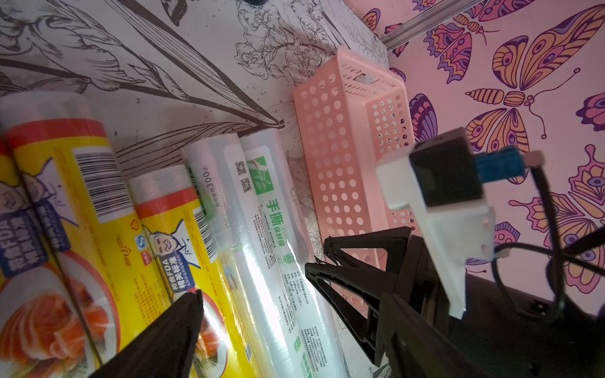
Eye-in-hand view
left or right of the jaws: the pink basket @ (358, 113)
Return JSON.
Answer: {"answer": "right"}
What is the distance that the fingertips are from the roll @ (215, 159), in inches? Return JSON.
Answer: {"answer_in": 4.4}
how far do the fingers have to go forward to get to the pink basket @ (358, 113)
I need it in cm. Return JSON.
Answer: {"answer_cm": 37.1}
